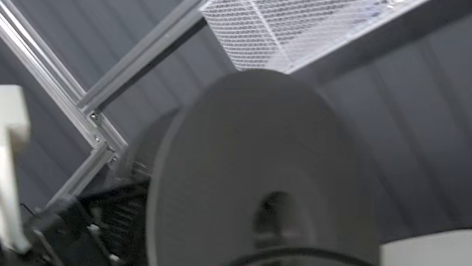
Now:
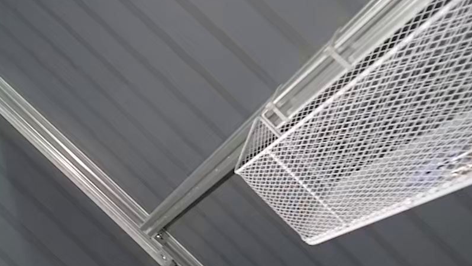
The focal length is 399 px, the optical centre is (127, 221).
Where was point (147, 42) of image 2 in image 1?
out of view
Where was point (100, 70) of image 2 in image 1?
out of view
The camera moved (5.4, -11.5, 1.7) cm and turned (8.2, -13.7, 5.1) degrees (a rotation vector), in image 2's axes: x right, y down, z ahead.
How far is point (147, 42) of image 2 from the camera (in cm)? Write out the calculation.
Same point in image 1: out of view, so can't triangulate
Depth ≈ 53.3 cm
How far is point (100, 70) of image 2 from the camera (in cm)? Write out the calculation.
Same point in image 1: out of view, so can't triangulate
Depth ≈ 62.8 cm
